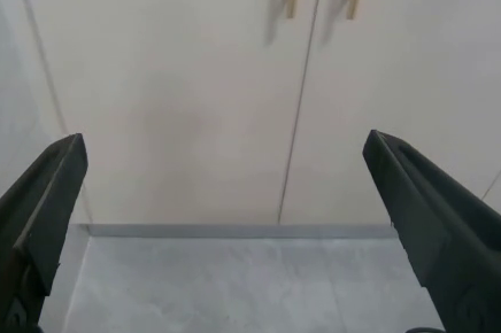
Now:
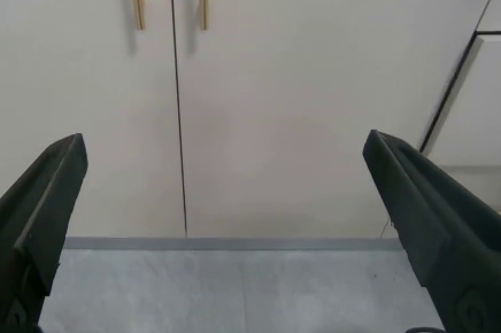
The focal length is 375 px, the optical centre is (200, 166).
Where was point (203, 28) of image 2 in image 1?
[350, 17]
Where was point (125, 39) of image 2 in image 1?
[266, 28]
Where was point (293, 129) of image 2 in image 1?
[403, 115]
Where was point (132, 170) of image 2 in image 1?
[243, 156]
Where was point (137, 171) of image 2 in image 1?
[247, 158]
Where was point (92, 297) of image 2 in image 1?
[186, 284]
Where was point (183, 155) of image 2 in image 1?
[294, 141]
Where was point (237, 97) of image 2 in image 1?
[358, 84]
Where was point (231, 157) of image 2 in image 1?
[339, 143]
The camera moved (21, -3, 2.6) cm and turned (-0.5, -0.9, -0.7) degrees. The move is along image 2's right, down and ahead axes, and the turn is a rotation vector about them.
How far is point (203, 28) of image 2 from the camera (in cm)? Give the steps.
In image 1: (350, 17)
Lens distortion: small
Without the rotation = (350, 17) rotated by (0.5, 0.9, 0.7) degrees = (359, 14)
Parallax in x = 359 − 203 = 156 px
Pixels from centre = 359 − 200 = 159 px
Depth = (focal length × move right − pixels from centre × move ahead) / parallax = (375 × 21 − 159 × 2.6) / 156 = (7875 − 413.4) / 156 = 7461.6 / 156 = 47.8 cm
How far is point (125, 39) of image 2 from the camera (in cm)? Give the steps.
In image 1: (266, 28)
Lens distortion: small
Without the rotation = (266, 28) rotated by (0.5, 0.9, 0.7) degrees = (274, 25)
Parallax in x = 274 − 125 = 149 px
Pixels from centre = 274 − 200 = 74 px
Depth = (focal length × move right − pixels from centre × move ahead) / parallax = (375 × 21 − 74 × 2.6) / 149 = (7875 − 192.4) / 149 = 7682.6 / 149 = 51.6 cm
